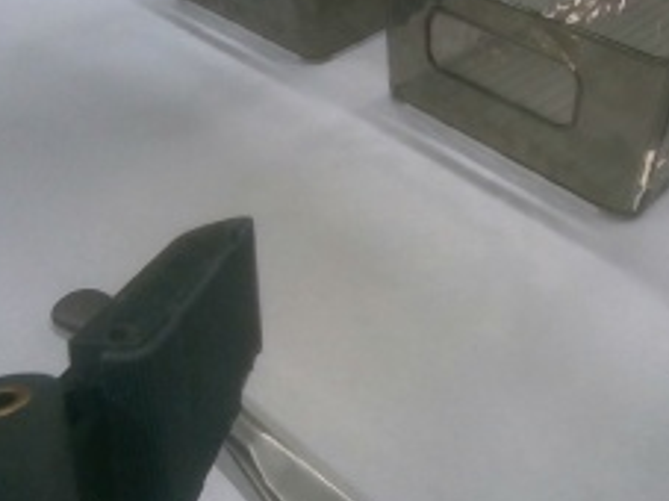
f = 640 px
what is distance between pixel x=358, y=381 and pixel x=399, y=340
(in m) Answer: 0.022
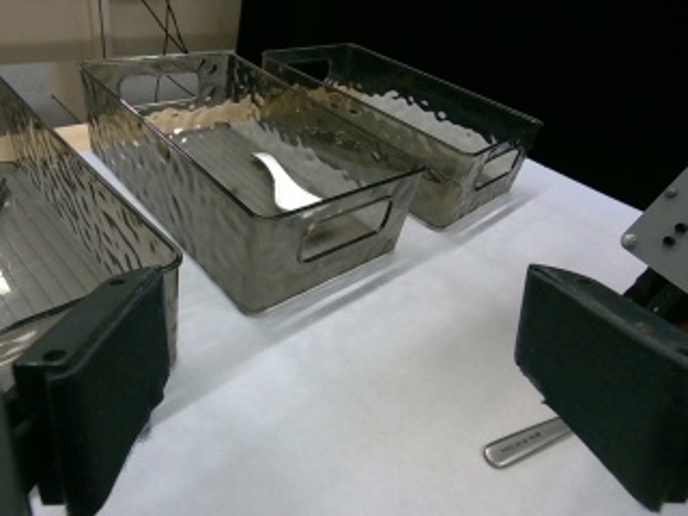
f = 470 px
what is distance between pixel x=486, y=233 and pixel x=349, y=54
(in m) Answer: 0.303
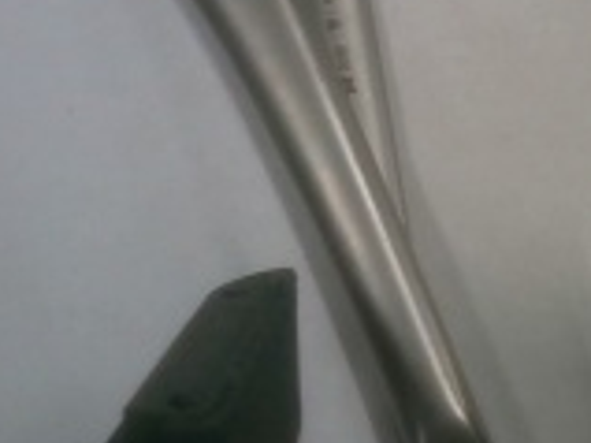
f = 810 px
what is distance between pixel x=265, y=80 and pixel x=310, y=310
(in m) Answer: 0.037
